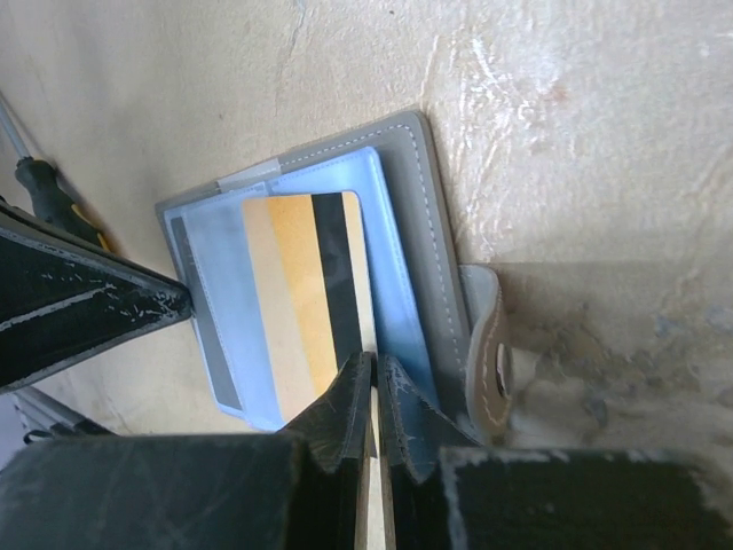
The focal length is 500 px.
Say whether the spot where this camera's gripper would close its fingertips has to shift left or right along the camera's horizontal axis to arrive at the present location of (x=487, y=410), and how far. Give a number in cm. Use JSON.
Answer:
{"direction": "right", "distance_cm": 2.6}

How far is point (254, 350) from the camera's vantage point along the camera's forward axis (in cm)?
20.0

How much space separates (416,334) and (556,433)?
45 millimetres

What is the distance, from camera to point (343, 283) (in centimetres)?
15.1

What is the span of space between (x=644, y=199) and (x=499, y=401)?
0.191 feet

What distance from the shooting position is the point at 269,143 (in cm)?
16.9

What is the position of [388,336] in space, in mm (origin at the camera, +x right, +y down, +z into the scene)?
(7, 18, 145)

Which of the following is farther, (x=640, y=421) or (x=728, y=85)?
(x=640, y=421)

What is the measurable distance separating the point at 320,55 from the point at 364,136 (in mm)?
28

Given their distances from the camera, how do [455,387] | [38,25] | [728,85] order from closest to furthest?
[728,85] → [455,387] → [38,25]

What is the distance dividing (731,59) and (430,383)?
99 millimetres

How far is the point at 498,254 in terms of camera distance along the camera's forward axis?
12.4cm

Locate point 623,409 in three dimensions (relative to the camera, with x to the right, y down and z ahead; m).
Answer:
(0.061, 0.032, 0.115)

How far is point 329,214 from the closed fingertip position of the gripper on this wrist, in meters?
0.048

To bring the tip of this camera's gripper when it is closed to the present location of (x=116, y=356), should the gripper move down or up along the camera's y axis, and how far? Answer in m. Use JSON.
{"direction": "down", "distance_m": 0.031}

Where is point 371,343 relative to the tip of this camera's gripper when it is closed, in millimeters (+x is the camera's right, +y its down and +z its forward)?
(-1, -8, 1)

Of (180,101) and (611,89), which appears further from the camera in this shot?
(180,101)

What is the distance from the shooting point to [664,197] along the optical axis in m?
0.095

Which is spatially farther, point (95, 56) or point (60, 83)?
point (60, 83)

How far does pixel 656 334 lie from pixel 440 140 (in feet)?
0.220

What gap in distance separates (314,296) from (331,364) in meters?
0.024

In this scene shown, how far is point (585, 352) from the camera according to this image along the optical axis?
0.117 m

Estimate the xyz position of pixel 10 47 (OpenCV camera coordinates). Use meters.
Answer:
(-0.209, -0.133, 0.298)

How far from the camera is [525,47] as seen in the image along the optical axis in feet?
0.341

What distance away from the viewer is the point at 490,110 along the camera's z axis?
0.114 meters

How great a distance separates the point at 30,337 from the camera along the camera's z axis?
191 mm

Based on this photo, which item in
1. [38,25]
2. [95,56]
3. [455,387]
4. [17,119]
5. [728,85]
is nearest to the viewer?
[728,85]
